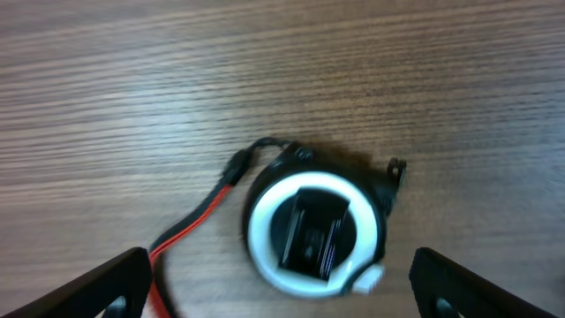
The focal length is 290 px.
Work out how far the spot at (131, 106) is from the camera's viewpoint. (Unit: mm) Roughly 141 mm.
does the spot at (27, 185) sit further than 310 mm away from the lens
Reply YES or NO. NO.
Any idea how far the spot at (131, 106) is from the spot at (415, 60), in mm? I get 135 mm.
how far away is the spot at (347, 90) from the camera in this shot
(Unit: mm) Looks like 131 mm.
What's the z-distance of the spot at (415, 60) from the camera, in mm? The spot at (415, 60) sits about 127 mm away.
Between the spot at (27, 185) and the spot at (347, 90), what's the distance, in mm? They're about 172 mm apart.
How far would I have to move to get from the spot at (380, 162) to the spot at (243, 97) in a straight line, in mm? It comes to 71 mm.
